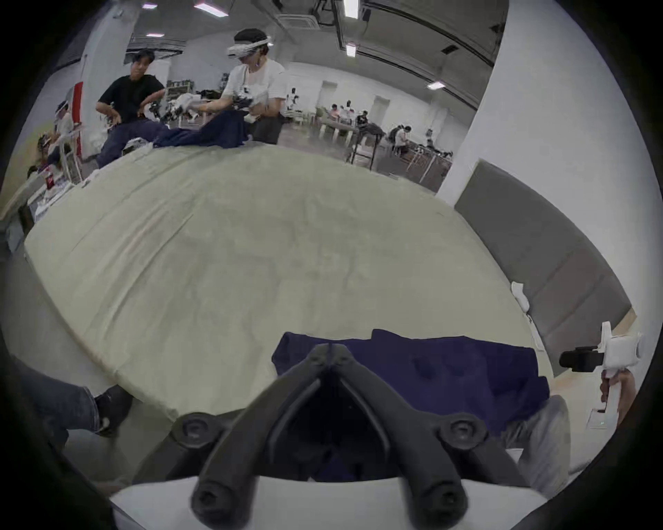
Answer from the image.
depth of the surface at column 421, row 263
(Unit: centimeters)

Around 47.4 centimeters

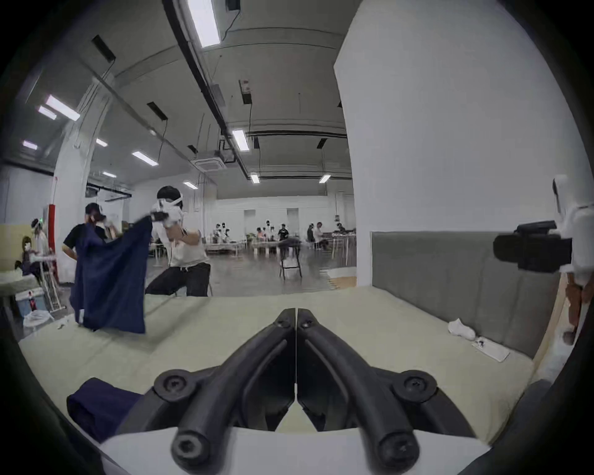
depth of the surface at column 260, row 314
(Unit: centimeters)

Around 79.7 centimeters

